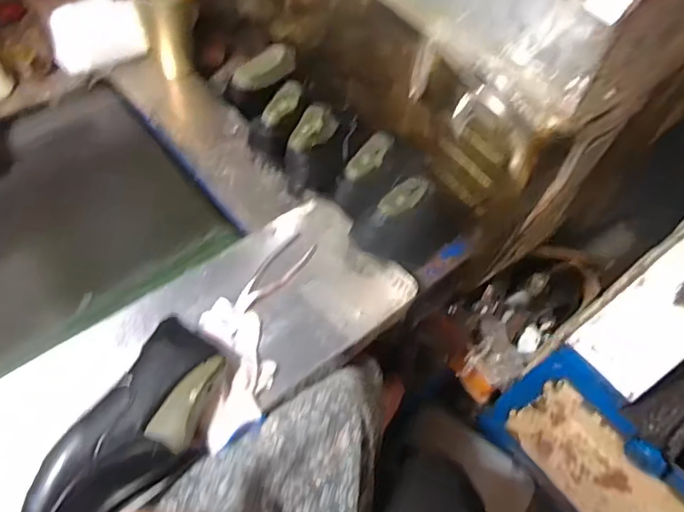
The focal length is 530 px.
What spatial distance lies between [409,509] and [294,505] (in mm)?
149

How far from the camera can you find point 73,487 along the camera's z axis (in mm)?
514

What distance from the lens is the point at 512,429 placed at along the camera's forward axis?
115.0 cm

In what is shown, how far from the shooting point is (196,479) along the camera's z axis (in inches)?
22.80

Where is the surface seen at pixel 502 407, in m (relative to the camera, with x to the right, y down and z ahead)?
(0.353, 0.332, 1.181)

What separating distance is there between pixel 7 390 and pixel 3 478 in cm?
9.8

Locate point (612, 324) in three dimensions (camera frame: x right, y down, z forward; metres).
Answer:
(0.428, 0.108, 0.847)

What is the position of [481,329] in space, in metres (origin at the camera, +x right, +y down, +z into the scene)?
(0.306, 0.162, 1.175)

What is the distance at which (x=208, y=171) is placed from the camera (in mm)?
853

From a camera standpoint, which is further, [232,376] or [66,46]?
[66,46]

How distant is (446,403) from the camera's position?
1403 millimetres

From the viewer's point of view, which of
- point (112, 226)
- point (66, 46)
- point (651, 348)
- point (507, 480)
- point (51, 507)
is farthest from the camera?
point (507, 480)

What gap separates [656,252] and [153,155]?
91.3 cm

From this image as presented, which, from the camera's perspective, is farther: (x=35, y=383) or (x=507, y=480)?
(x=507, y=480)

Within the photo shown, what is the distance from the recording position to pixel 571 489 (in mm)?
1073

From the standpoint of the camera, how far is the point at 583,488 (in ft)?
3.404

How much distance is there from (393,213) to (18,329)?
73.2 centimetres

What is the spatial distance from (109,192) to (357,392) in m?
0.651

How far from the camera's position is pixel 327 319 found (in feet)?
2.348

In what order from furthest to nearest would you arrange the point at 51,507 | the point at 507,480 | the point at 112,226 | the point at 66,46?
the point at 507,480, the point at 112,226, the point at 66,46, the point at 51,507

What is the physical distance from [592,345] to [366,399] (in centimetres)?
41.1

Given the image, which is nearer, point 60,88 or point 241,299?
point 241,299

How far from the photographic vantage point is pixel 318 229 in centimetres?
79.8
